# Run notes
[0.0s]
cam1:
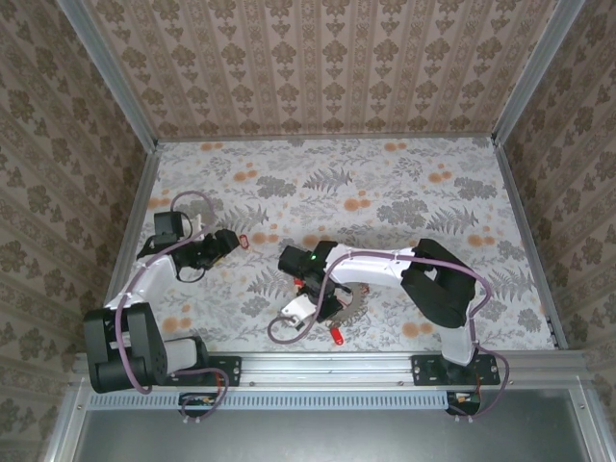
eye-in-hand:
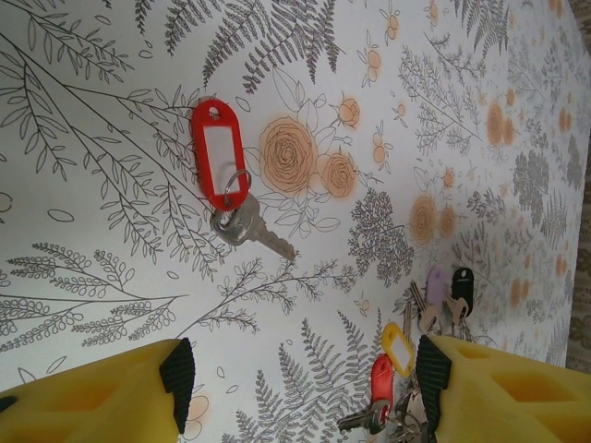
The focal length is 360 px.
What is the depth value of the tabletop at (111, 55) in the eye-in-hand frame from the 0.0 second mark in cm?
13.1 cm
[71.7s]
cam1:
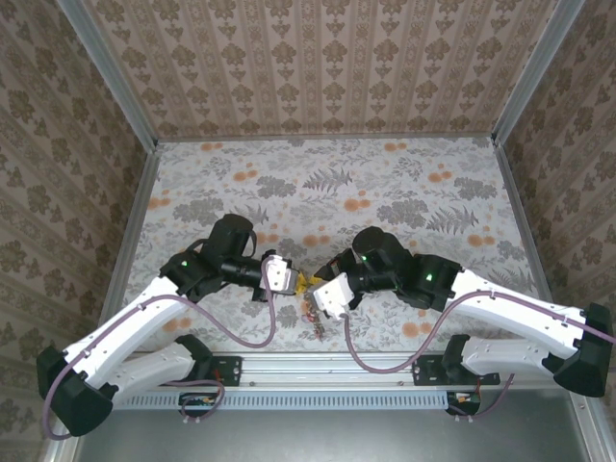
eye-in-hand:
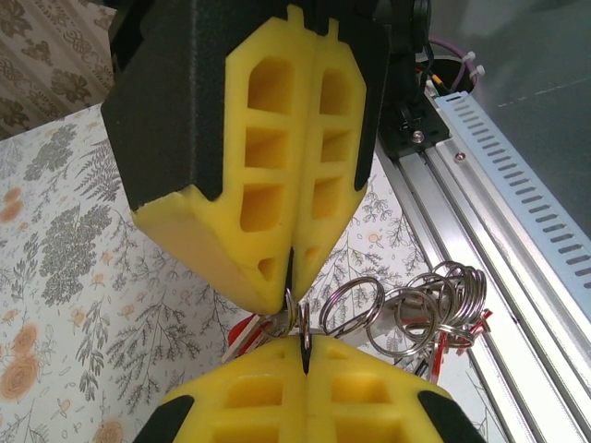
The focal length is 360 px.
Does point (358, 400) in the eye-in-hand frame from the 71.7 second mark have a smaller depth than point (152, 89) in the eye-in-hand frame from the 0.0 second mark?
yes
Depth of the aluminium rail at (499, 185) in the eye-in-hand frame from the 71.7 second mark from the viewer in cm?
34.8 cm
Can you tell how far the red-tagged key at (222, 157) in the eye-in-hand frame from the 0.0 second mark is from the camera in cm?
16.0 cm
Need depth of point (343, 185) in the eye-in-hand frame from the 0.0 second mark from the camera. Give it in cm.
22.1 cm
